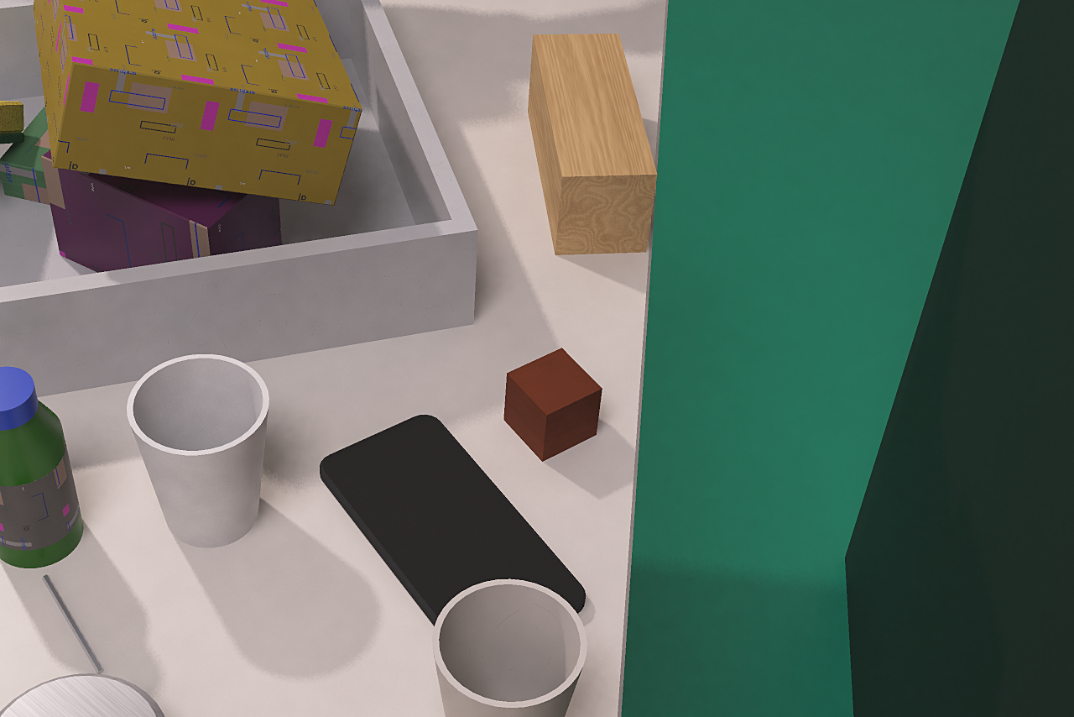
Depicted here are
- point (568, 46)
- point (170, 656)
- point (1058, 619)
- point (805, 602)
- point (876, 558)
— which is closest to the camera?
point (170, 656)

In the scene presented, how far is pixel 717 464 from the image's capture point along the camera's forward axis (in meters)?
1.835

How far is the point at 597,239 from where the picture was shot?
40.11 inches

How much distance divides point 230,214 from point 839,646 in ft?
3.195

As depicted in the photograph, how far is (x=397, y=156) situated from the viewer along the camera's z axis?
1054mm

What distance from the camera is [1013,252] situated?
1.195m

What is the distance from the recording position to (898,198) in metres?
2.207

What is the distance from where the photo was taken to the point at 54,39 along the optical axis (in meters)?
0.904

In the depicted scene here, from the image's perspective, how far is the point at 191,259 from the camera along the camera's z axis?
888mm

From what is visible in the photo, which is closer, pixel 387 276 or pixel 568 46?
pixel 387 276

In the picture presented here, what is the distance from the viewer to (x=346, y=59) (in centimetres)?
115.9

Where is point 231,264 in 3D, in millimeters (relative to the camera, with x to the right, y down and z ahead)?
(-170, -52, 887)

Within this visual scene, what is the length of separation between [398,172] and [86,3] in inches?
9.59

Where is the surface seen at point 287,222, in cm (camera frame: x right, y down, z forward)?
(-16.0, -8.7, 102.6)

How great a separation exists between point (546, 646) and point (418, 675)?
0.082 metres

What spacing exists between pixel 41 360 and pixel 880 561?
923mm

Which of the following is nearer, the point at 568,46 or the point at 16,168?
the point at 16,168
